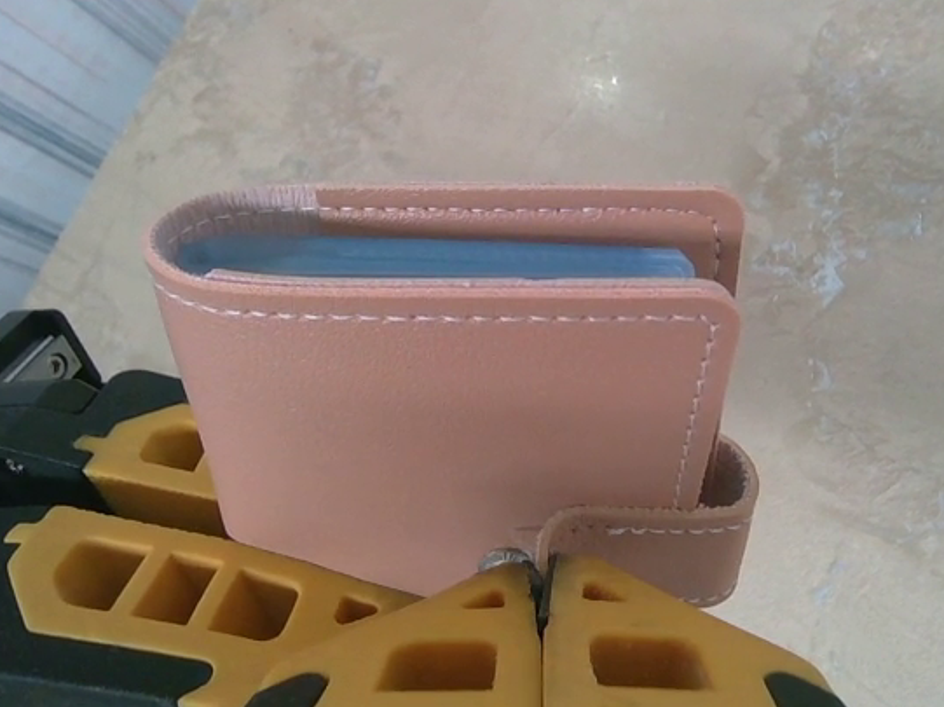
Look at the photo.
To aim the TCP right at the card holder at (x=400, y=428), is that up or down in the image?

Up.

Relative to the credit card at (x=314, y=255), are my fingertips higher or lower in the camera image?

In the camera image, the fingertips appear lower than the credit card at (x=314, y=255).

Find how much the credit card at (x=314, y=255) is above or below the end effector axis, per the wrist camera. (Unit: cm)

Approximately 4.2cm up.

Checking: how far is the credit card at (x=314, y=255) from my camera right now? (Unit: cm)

Somewhere near 9.1cm.

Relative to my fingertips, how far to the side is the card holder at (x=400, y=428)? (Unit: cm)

It comes to 1.9cm left.

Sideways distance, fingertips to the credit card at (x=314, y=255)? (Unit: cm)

Best guess: 3.1cm left.

